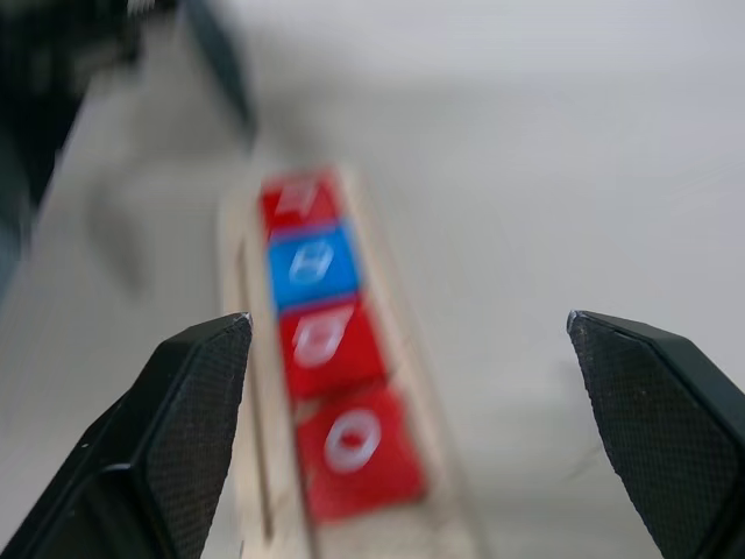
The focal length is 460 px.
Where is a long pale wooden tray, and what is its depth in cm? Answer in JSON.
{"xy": [433, 526], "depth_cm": 12.1}
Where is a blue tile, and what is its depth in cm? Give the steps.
Pixel: (311, 264)
Edge pixels: (271, 276), (354, 257)
Apparent span = √((354 − 271)² + (276 − 257)²) = 85 px
Physical span ≈ 3.0 cm
Depth = focal length × physical span ÷ apparent span = 460 × 3.0 ÷ 85 = 16.2 cm
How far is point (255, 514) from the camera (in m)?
0.125
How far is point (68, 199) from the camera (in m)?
0.215
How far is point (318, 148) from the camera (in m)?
0.214
